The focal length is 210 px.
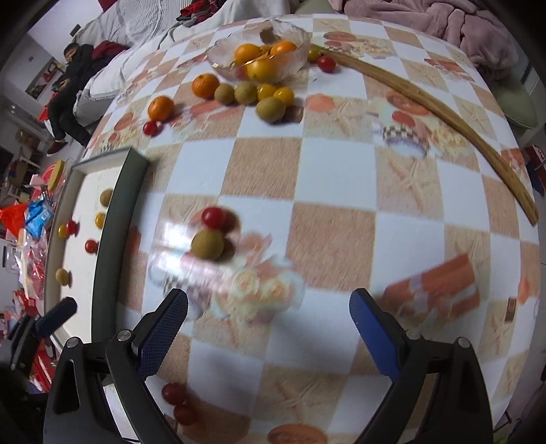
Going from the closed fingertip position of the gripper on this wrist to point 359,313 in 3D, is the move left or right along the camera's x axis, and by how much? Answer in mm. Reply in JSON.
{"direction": "right", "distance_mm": 48}

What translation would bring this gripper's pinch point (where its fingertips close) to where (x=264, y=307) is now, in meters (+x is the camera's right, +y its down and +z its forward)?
(-0.004, 0.019, 0.021)

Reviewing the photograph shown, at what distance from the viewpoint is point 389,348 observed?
0.062m

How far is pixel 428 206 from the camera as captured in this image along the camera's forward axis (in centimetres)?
13.6

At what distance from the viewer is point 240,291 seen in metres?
0.157

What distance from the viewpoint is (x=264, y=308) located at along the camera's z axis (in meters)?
0.150

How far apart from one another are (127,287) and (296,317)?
0.178 meters

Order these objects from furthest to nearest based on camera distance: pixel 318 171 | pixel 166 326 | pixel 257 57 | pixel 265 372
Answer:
pixel 257 57, pixel 318 171, pixel 265 372, pixel 166 326

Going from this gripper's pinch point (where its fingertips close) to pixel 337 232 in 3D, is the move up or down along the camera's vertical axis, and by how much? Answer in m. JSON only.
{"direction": "up", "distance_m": 0.037}

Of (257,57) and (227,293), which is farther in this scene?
(257,57)

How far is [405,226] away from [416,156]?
7.2 centimetres

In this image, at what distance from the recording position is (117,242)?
18.6cm

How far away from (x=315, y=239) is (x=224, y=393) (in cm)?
15.3

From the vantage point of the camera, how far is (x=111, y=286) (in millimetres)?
177

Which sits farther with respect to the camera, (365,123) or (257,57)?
(257,57)

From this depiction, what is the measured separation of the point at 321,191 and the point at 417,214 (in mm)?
83

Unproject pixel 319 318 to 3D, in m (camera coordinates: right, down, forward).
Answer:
(0.037, 0.061, 0.139)

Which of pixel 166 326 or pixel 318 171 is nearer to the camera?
pixel 166 326

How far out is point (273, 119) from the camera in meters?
0.178

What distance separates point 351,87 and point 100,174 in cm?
37.0

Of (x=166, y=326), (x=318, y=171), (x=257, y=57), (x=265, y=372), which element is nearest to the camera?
(x=166, y=326)

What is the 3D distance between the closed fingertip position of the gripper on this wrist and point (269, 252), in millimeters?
37

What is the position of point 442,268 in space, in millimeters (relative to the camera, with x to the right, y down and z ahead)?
(139, 28, 123)

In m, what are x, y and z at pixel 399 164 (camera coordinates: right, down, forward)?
(0.115, -0.060, 0.149)

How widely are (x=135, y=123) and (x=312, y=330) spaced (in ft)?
1.212

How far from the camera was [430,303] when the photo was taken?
4.71 inches

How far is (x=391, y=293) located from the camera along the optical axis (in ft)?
0.428
